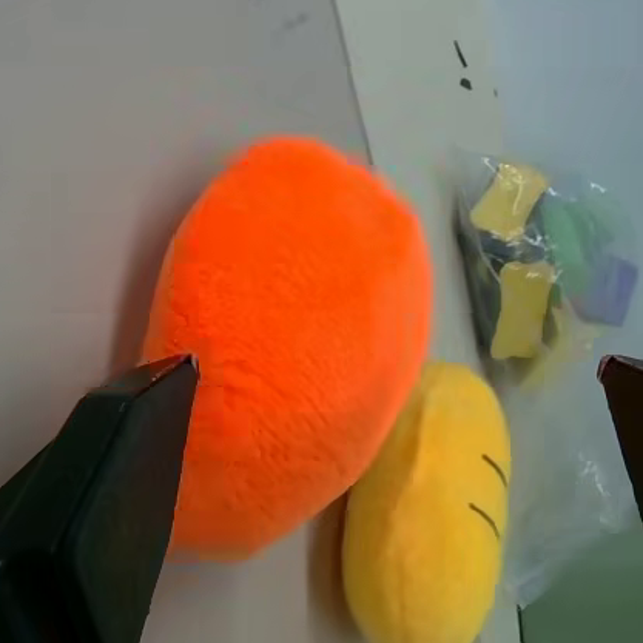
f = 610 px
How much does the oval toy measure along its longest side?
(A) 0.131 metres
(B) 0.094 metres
(B) 0.094 metres
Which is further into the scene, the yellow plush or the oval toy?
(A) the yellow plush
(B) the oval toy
(A) the yellow plush
